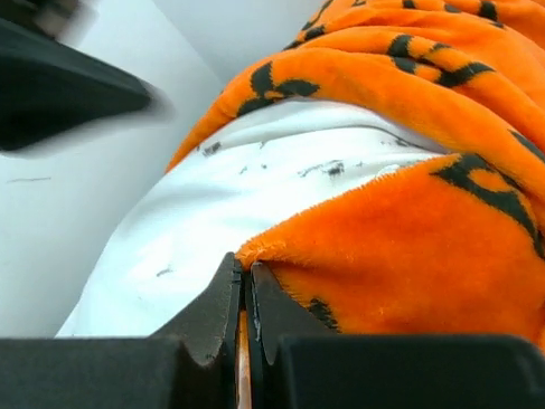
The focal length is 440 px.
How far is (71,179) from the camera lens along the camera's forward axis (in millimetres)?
783

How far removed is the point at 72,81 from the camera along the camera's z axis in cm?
14.8

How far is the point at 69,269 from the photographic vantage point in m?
0.815

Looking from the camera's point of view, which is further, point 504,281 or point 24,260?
point 24,260

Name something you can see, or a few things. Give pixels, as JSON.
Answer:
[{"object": "dark motifs", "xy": [479, 179]}]

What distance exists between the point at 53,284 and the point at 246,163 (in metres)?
0.715

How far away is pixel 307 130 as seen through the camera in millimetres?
223

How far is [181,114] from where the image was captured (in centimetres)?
90.7

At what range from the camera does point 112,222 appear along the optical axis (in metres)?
0.852

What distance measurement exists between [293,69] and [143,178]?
2.277ft

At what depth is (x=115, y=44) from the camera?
2.589 ft

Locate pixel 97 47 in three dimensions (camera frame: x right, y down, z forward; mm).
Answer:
(-318, -286, 769)

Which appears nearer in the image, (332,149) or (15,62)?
(15,62)

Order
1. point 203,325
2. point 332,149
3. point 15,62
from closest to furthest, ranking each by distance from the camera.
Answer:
point 203,325, point 15,62, point 332,149

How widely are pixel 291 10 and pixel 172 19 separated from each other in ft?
0.987

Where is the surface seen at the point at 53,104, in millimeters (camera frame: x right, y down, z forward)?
(-85, -39, 163)

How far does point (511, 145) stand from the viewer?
6.68 inches
